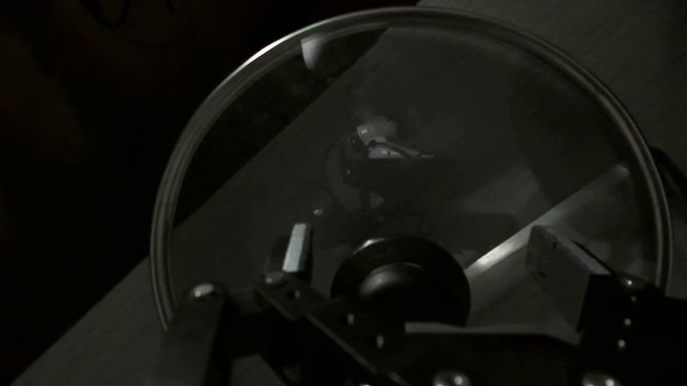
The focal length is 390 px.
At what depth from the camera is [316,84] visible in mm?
193

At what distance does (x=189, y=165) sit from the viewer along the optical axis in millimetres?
203

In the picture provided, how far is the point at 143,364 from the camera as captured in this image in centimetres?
23.9

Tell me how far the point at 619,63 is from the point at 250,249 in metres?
0.205

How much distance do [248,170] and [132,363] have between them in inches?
5.63

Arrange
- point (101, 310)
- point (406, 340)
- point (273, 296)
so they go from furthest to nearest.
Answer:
point (101, 310) → point (273, 296) → point (406, 340)

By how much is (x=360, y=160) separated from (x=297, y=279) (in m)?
0.098

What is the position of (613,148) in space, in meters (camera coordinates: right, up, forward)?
(0.129, 0.022, 0.190)

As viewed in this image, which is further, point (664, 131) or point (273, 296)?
point (664, 131)

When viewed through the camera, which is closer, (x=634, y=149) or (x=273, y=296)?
(x=273, y=296)

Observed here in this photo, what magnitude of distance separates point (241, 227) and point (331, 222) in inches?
1.93

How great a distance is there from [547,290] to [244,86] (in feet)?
0.524

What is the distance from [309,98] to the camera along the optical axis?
19.5 centimetres

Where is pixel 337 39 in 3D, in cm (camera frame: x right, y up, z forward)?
(-0.3, 7.4, 18.8)

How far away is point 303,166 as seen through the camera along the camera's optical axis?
204mm

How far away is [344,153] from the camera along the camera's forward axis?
0.659ft

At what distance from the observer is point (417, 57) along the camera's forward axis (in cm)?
18.9

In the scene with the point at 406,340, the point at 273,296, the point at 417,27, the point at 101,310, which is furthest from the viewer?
the point at 101,310

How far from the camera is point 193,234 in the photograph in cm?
21.5

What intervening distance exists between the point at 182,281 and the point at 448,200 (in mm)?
154

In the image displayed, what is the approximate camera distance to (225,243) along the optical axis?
0.709 ft

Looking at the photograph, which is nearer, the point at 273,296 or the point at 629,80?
the point at 273,296

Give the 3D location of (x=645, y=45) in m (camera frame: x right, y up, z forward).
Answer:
(0.139, 0.069, 0.183)
